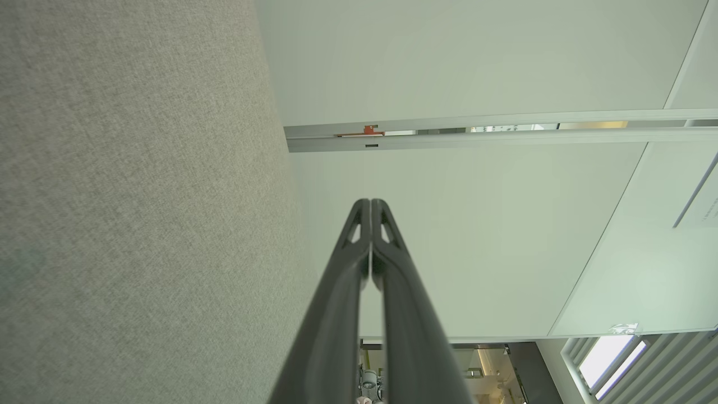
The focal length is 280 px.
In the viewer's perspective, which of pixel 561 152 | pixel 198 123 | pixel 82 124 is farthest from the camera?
pixel 561 152

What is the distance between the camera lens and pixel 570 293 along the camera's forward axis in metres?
1.010

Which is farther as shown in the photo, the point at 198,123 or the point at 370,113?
the point at 370,113

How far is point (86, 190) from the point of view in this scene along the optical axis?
13.1 cm

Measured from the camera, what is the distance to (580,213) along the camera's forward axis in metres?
0.817

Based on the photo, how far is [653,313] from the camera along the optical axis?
104.5 centimetres

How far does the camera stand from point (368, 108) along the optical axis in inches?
27.47

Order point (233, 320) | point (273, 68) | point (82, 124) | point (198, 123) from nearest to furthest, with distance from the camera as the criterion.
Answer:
point (82, 124) → point (198, 123) → point (233, 320) → point (273, 68)

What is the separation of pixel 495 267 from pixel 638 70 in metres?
0.681

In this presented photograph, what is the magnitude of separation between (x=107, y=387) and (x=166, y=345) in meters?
0.040

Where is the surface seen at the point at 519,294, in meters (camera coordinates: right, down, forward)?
(0.616, 0.391, 1.039)

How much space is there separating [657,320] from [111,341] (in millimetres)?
1724

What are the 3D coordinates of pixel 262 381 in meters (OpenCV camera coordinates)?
(-0.107, 0.209, 0.298)

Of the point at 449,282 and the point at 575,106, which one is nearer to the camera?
the point at 575,106

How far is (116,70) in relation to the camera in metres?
0.146

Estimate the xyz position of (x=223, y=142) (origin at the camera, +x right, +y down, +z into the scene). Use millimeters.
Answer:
(-120, -45, 243)

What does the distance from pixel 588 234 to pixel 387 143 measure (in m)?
0.721

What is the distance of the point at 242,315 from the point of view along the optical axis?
0.264m

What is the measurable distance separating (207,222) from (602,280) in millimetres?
1280

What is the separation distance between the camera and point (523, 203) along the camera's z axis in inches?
32.17

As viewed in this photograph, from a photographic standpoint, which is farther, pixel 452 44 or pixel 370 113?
pixel 370 113

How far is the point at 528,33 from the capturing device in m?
0.584

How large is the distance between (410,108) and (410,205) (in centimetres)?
29.8
